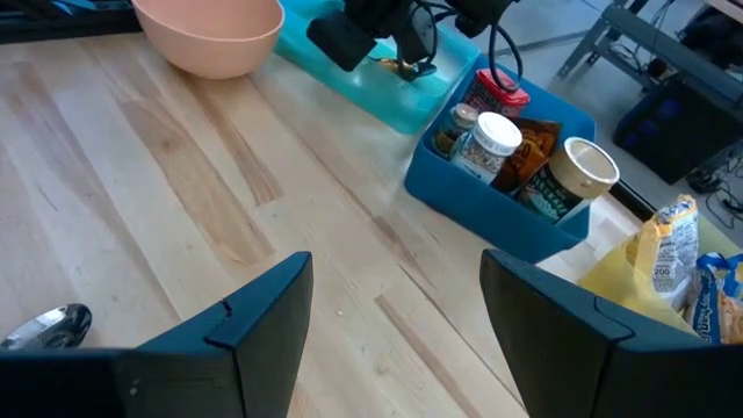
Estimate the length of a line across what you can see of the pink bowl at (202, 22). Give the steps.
Real span ≈ 12.1 cm
Edge pixels: (150, 39), (276, 39)
Apparent span = 276 - 150 = 126 px
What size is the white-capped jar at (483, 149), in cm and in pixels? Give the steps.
Real span ≈ 6.1 cm
Edge pixels: (467, 171), (507, 118)
Apparent span = √((507 - 467)² + (171 - 118)²) = 66 px
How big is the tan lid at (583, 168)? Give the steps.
Real span ≈ 5.5 cm
Edge pixels: (562, 147), (606, 191)
Apparent span = √((606 - 562)² + (191 - 147)²) = 62 px
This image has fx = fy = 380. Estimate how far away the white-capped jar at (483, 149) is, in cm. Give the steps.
Depth = focal length × real span / apparent span = 380 × 6.1 / 66 = 35.1 cm
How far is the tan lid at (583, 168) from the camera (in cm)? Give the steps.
Depth = focal length × real span / apparent span = 380 × 5.5 / 62 = 33.7 cm
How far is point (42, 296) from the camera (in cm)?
24.9
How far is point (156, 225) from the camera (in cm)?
30.3
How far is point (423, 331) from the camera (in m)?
0.319
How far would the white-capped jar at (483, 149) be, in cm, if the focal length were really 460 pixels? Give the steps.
Depth = focal length × real span / apparent span = 460 × 6.1 / 66 = 42.5 cm
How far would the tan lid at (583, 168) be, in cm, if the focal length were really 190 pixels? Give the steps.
Depth = focal length × real span / apparent span = 190 × 5.5 / 62 = 16.9 cm
